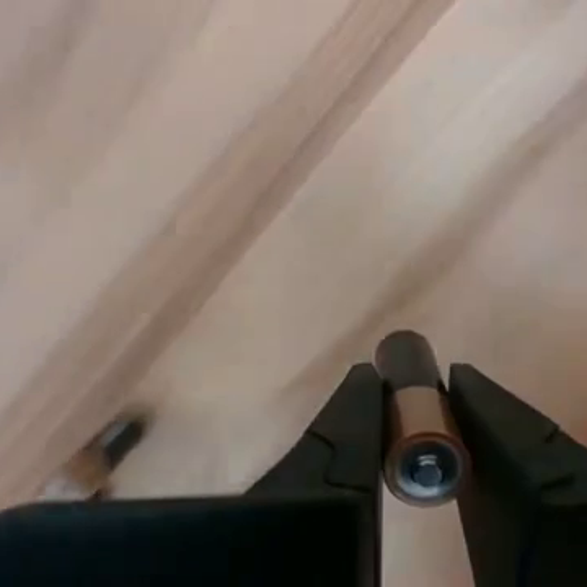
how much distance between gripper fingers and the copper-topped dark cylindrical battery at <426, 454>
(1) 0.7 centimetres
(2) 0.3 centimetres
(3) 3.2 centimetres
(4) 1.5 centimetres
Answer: (3)
